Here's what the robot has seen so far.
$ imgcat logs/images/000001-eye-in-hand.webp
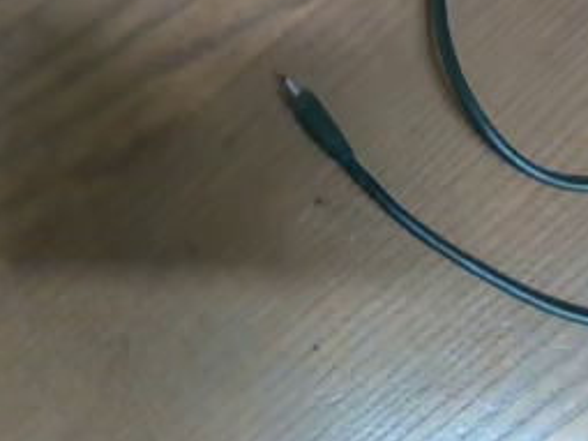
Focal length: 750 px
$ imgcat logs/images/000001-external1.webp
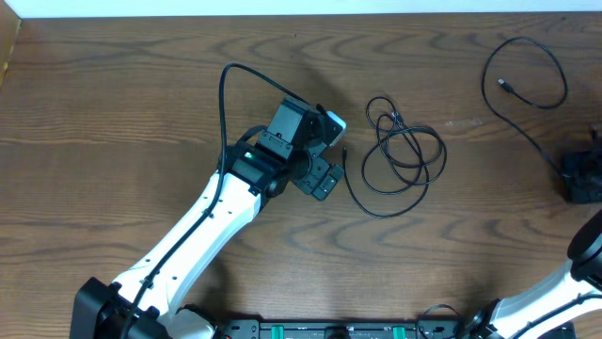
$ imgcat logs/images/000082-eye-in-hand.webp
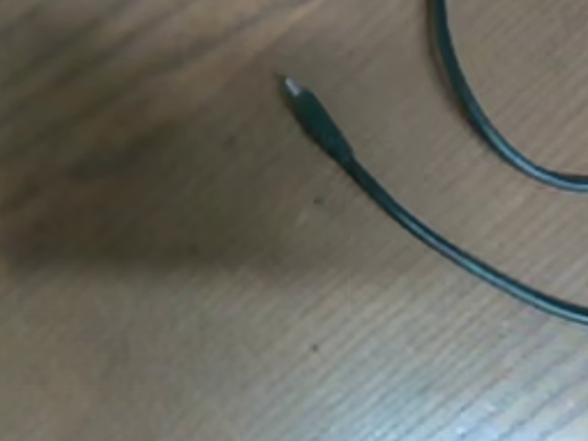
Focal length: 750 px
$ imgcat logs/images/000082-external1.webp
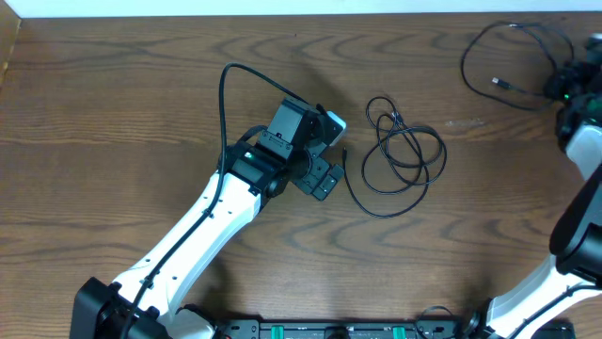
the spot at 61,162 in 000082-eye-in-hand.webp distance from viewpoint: 257 millimeters
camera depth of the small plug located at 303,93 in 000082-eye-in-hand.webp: 257 millimeters
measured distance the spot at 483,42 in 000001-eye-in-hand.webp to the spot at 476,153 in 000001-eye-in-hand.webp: 39 millimeters
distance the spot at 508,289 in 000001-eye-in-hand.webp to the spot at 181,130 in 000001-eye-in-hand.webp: 122 millimeters
